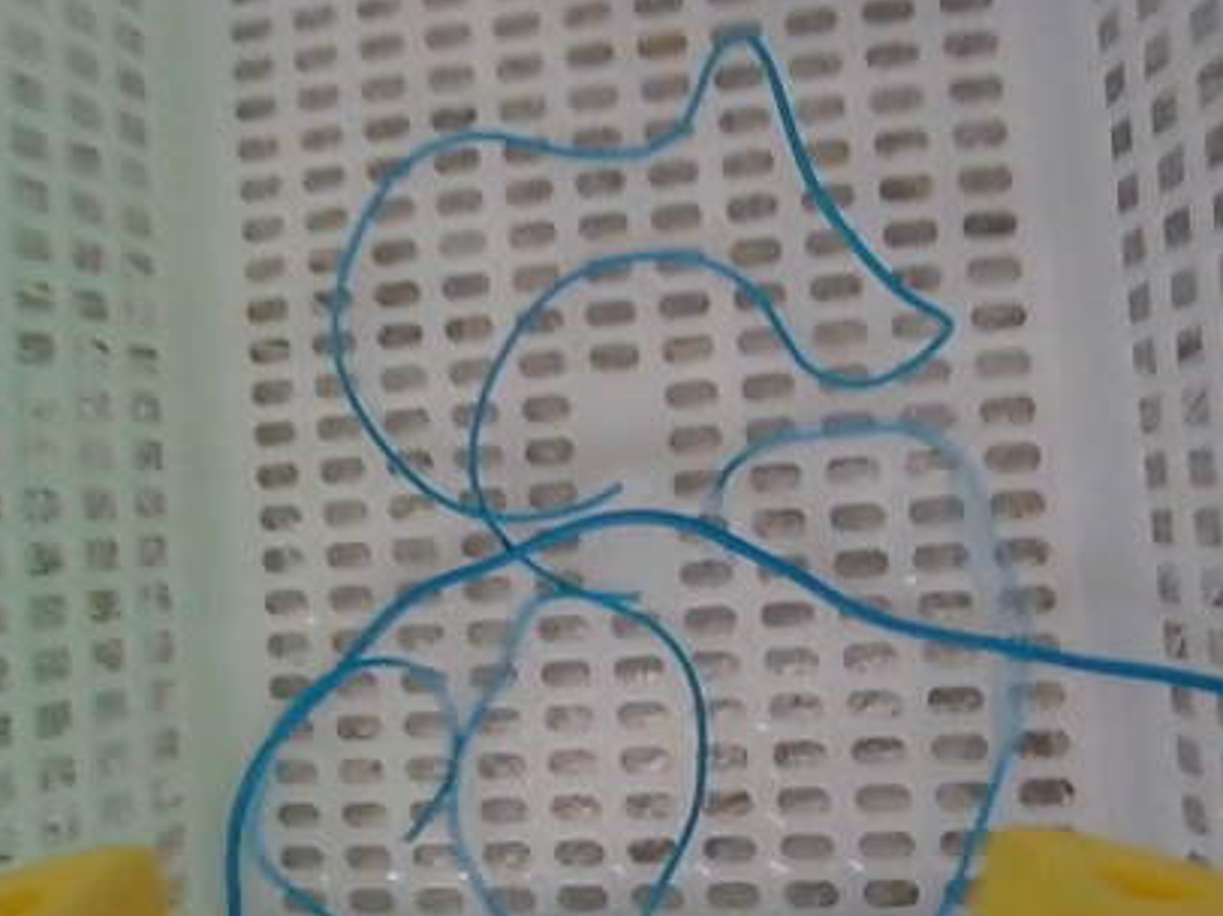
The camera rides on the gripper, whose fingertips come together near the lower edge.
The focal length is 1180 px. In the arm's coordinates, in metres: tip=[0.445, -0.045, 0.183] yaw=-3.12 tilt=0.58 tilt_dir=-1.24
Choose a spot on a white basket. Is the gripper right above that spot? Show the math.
White basket: pixel (61, 16)
Where the gripper would land: (714, 695)
Offset right in the image ≈ -0.127 m
Offset up in the image ≈ 0.142 m
Image right, in the arm's axes = (cos(yaw), sin(yaw)) = (cos(-3.12), sin(-3.12)) = (-1.000, -0.022)
Image up, in the arm's axes = (-sin(yaw), cos(yaw)) = (0.022, -1.000)
Move = offset right · image right + offset up · image up = -0.127 · (-1.000, -0.022) + 0.142 · (0.022, -1.000) = (0.130, -0.139) m
Target = tip + move = (0.445, -0.045) + (0.130, -0.139) = (0.575, -0.184) m
Distance to move = √(0.130² + (-0.139)²) = 0.190 m
Lined up (within 0.02 m)? 0.190 ≥ 0.02, so no
